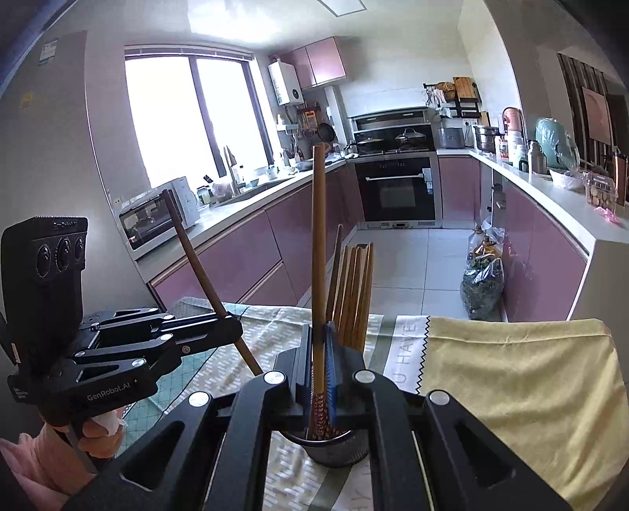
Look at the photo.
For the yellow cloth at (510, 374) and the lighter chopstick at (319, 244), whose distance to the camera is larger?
The yellow cloth
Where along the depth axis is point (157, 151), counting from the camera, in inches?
47.0 inches
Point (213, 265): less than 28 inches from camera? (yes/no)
No
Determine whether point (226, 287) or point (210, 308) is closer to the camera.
Point (210, 308)
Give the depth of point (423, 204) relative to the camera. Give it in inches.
83.4 inches
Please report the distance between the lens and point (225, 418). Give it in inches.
2.5 inches
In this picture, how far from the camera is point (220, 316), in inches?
5.7 inches
